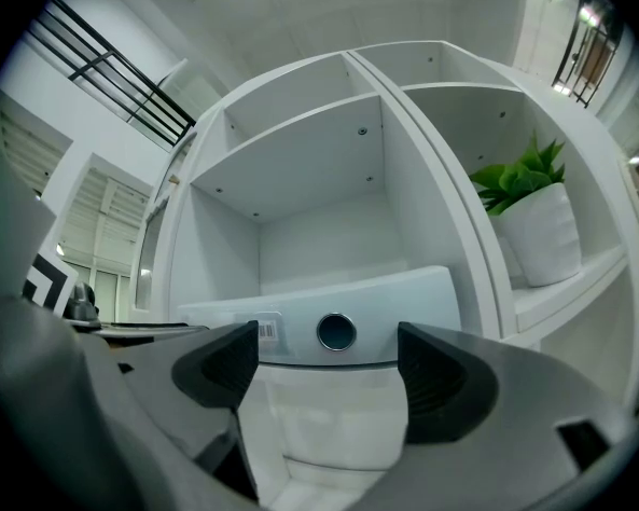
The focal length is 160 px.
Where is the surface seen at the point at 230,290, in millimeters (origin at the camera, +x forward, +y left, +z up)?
(354, 208, -83)

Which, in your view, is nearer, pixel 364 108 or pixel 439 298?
pixel 439 298

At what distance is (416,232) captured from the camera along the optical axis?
21.8cm

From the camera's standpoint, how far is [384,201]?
1.246 ft

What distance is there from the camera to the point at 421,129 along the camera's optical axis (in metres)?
0.13

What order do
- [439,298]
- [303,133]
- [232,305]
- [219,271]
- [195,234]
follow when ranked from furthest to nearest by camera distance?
[219,271] > [195,234] > [303,133] > [232,305] > [439,298]

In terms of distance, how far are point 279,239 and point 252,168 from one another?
8.59 inches

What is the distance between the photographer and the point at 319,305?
11.9cm

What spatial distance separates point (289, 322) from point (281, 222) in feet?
1.28

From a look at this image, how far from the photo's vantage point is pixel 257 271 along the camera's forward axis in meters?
0.46

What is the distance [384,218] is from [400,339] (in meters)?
0.34

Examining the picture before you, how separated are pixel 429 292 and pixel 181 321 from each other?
0.28 meters

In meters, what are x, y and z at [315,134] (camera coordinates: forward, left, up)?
(0.229, 0.009, 0.199)

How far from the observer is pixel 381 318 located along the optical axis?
10.2cm

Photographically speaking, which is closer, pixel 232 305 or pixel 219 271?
pixel 232 305

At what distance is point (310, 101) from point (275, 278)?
55.8 cm

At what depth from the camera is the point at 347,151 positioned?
26.8cm

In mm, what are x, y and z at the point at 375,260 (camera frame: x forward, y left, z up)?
(357, -127, -12)

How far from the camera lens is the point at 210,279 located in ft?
1.02

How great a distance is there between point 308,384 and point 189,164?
469mm

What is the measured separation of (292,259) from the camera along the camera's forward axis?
434 millimetres

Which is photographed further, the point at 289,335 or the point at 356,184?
the point at 356,184

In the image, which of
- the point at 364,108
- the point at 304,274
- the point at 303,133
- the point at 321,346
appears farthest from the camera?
the point at 304,274
